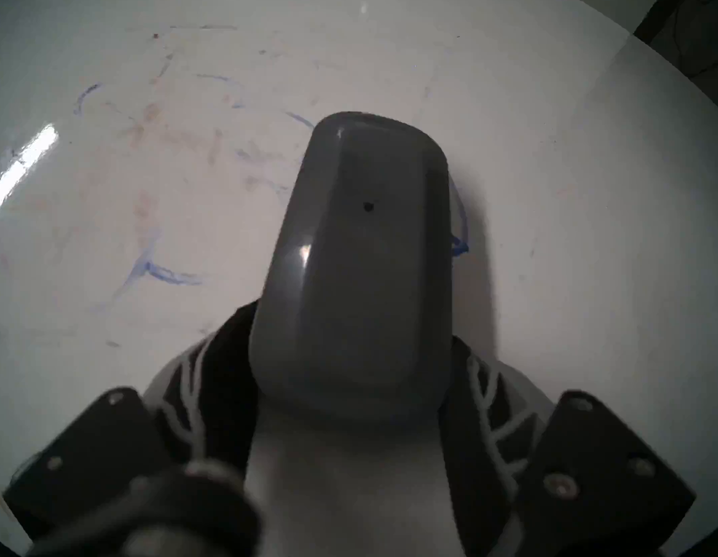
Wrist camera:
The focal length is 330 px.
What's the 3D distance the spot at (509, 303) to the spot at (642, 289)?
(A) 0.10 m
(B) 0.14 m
(A)
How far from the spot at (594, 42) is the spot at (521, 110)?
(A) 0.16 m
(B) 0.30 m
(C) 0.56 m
(B)
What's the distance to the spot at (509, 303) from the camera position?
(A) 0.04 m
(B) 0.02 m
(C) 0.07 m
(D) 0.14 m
(D)
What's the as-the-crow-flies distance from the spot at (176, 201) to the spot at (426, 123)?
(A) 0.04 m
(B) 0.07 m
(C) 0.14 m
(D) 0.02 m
(C)
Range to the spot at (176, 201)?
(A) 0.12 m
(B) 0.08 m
(A)
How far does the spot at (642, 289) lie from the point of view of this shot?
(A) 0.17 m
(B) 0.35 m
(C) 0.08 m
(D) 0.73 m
(A)
